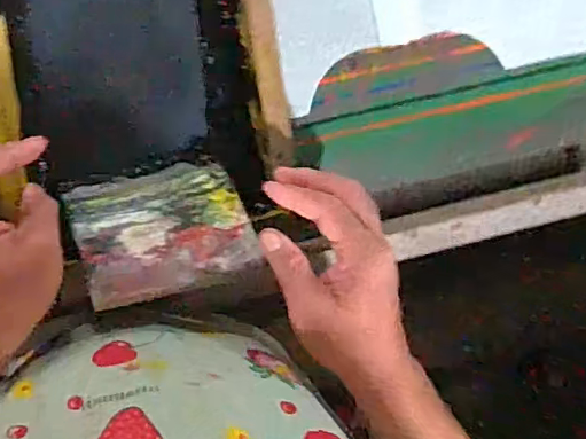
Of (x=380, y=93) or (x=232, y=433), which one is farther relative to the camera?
(x=380, y=93)

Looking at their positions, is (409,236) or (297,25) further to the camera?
(409,236)

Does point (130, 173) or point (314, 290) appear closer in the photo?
point (314, 290)

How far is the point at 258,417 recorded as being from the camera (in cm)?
39.2

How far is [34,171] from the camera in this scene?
46.0 cm

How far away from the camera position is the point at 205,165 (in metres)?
0.50

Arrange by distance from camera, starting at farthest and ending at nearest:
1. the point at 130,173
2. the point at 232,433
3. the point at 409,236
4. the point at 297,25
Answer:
the point at 409,236, the point at 297,25, the point at 130,173, the point at 232,433

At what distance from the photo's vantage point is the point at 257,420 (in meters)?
0.39

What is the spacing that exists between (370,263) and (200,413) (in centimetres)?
15.1

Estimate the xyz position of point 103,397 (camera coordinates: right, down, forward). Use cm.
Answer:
(-11.9, 11.2, 38.7)

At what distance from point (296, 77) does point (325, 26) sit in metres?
0.05

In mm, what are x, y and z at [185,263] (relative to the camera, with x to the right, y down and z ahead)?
(-78, 32, 456)

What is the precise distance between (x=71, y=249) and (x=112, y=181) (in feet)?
0.23

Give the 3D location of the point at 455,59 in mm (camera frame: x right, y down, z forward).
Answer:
(133, -136, 592)

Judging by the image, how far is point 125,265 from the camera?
44.7 centimetres

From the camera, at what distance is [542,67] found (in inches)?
24.66

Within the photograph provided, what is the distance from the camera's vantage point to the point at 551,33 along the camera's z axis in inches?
24.51

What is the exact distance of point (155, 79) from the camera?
19.42 inches

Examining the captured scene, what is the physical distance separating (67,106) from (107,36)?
6.1 centimetres

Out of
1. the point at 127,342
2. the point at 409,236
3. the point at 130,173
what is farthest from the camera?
the point at 409,236

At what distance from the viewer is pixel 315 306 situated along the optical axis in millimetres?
447

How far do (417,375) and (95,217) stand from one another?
255 mm

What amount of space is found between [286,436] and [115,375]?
115mm
